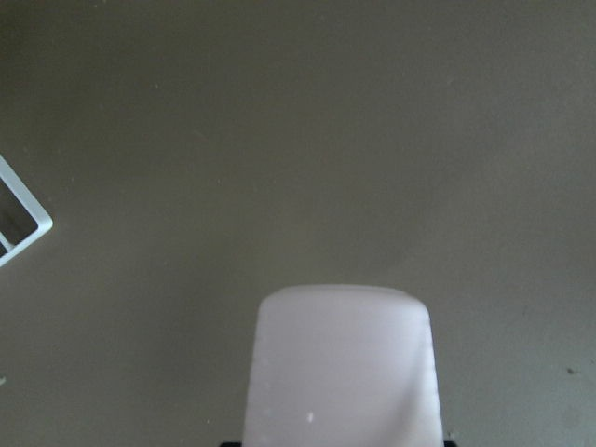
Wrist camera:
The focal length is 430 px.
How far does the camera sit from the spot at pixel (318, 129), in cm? 27.4 cm
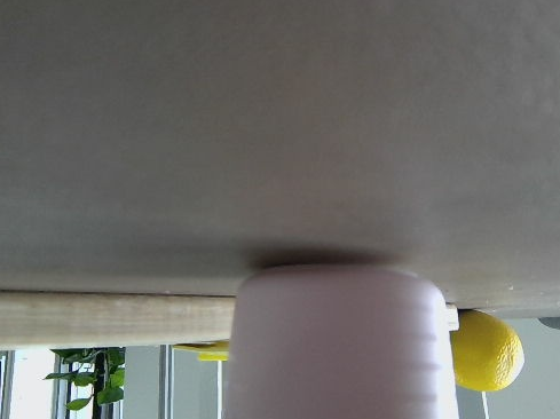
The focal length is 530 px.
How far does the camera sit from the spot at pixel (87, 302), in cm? 19.1 cm
